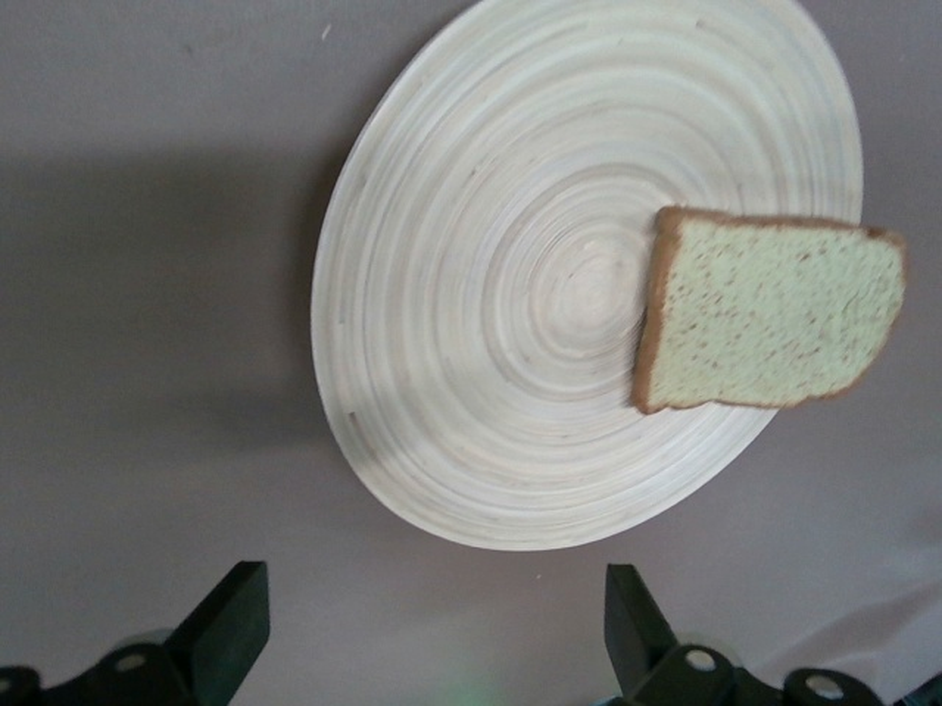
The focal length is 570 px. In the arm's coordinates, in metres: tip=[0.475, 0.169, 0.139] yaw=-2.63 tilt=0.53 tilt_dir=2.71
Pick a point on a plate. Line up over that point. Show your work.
Plate: at (511, 169)
Going straight down, the gripper lands at: (370, 387)
Offset right in the picture ≈ 0.075 m
Offset up in the picture ≈ 0.084 m
Picture right, in the arm's axes = (cos(yaw), sin(yaw)) = (cos(-2.63), sin(-2.63)) = (-0.872, -0.490)
Picture up, in the arm's axes = (-sin(yaw), cos(yaw)) = (0.490, -0.872)
Move = offset right × picture right + offset up × picture up = 0.075 × (-0.872, -0.490) + 0.084 × (0.490, -0.872) = (-0.024, -0.110) m
New position = tip + move = (0.475, 0.169) + (-0.024, -0.110) = (0.451, 0.059) m
Distance to move = √((-0.024)² + (-0.110)²) = 0.113 m
Lined up to begin with (within 0.02 m)? 0.113 ≥ 0.02, so no
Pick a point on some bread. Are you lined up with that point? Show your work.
Bread: at (773, 312)
Going straight down, the gripper lands at: (370, 387)
Offset right in the picture ≈ 0.218 m
Offset up in the picture ≈ 0.003 m
Picture right, in the arm's axes = (cos(yaw), sin(yaw)) = (cos(-2.63), sin(-2.63)) = (-0.872, -0.490)
Picture up, in the arm's axes = (-sin(yaw), cos(yaw)) = (0.490, -0.872)
Move = offset right × picture right + offset up × picture up = 0.218 × (-0.872, -0.490) + 0.003 × (0.490, -0.872) = (-0.189, -0.109) m
New position = tip + move = (0.475, 0.169) + (-0.189, -0.109) = (0.286, 0.060) m
Distance to move = √((-0.189)² + (-0.109)²) = 0.218 m
Lined up (within 0.02 m)? 0.218 ≥ 0.02, so no
